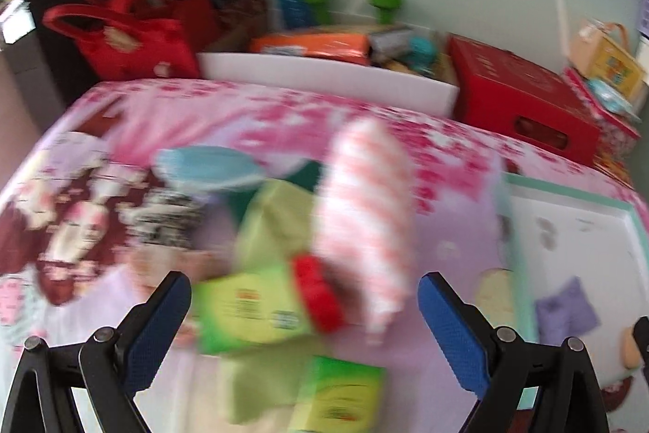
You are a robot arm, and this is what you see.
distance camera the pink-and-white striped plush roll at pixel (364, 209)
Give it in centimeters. 16.3 cm
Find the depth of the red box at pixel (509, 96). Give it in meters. 0.366 m
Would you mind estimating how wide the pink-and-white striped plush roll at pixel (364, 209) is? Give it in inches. 2.6 in
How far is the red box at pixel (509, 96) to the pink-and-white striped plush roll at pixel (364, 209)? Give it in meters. 0.409 m
